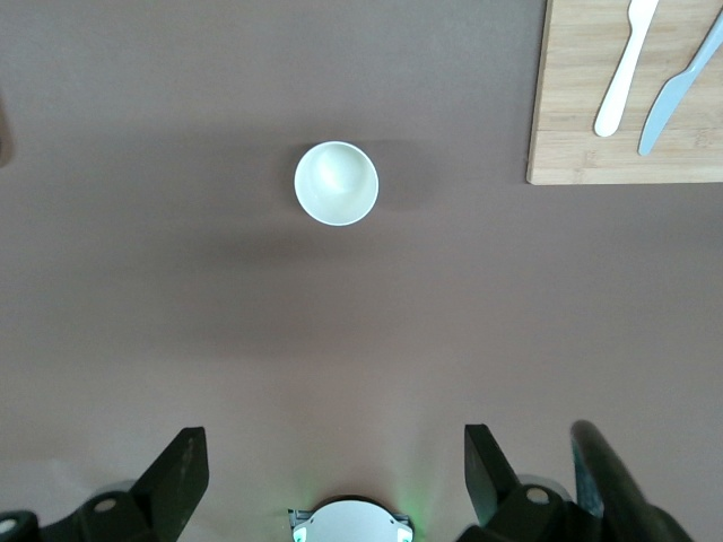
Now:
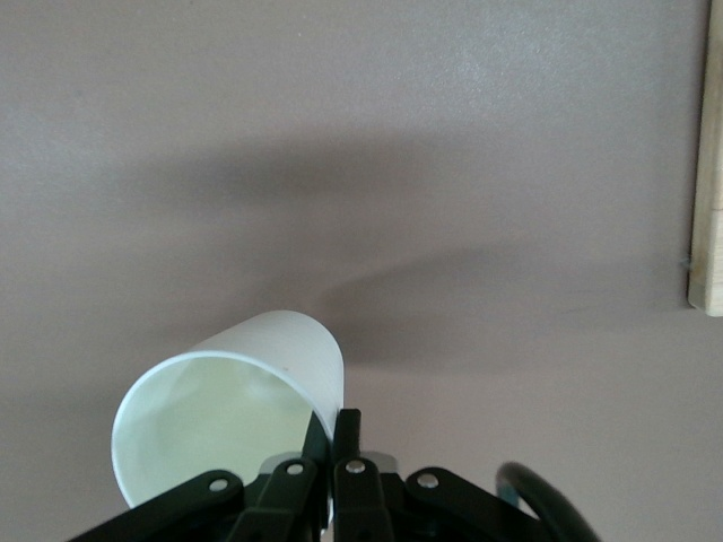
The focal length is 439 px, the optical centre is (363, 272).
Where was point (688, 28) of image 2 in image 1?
[533, 43]
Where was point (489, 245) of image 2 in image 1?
[434, 138]
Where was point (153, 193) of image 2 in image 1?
[263, 86]
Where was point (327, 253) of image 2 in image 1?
[352, 132]
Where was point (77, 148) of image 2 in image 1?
[226, 55]
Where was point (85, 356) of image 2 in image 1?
[202, 178]
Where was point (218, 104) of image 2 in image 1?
[308, 44]
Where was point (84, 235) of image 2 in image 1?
[218, 105]
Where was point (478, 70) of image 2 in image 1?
[439, 47]
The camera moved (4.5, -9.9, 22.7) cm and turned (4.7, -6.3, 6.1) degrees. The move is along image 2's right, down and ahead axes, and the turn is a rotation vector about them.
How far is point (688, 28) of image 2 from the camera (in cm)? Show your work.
Match in image 1: (533, 43)
Lens distortion: small
With the camera's turn undone = (533, 43) rotated by (-4.7, 6.3, -6.1) degrees = (559, 59)
Parallax in x = 559 - 688 = -129 px
Pixels from centre = 559 - 363 = 196 px
Depth = (focal length * move right - pixels from centre * move ahead) / parallax = (439 * 4.5 - 196 * 22.7) / (-129) = (1975.5 - 4449.2) / (-129) = -2473.7 / (-129) = 19.2 cm
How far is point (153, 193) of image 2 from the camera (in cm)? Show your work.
Match in image 1: (263, 86)
Lens distortion: small
With the camera's turn undone = (263, 86) rotated by (-4.7, 6.3, -6.1) degrees = (299, 139)
Parallax in x = 299 - 153 = 146 px
Pixels from centre = 299 - 363 = -64 px
Depth = (focal length * move right - pixels from centre * move ahead) / parallax = (439 * 4.5 - (-64) * 22.7) / 146 = (1975.5 - (-1452.8)) / 146 = 3428.3 / 146 = 23.5 cm
